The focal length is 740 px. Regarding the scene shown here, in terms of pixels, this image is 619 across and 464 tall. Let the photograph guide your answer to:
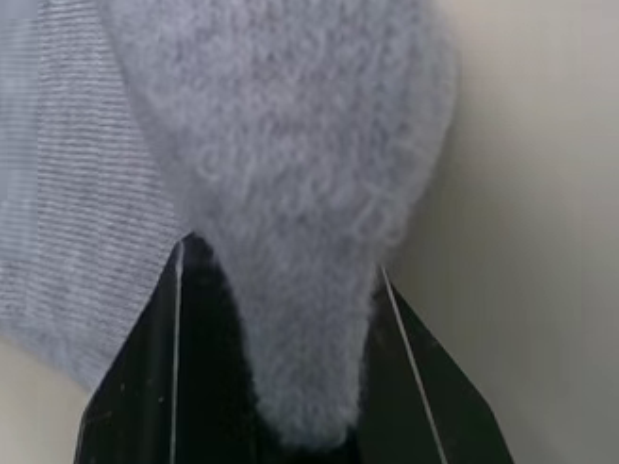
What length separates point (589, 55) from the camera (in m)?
0.093

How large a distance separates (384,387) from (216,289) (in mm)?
16

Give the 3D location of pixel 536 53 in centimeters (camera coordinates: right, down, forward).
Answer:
(2.7, -2.2, 9.1)

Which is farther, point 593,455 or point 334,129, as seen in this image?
point 593,455

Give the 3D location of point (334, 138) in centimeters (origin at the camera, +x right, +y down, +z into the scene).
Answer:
(0.2, -0.9, 6.9)

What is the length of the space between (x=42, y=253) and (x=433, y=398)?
0.257 feet

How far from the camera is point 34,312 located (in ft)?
0.399

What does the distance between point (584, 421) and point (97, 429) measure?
6.1 cm

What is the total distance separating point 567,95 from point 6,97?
3.70 inches

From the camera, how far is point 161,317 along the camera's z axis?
0.216ft

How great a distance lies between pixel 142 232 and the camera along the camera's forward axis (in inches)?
4.07

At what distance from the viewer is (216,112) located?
0.066 metres

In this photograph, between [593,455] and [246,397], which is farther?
[593,455]

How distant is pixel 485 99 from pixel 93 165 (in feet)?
0.193

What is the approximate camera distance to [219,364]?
63 mm

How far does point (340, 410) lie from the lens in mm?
63

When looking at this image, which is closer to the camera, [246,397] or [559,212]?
[246,397]

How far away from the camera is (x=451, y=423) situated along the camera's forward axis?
64mm

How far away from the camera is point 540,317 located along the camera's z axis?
0.096m

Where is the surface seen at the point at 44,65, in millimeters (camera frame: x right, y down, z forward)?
(-46, -29, 122)
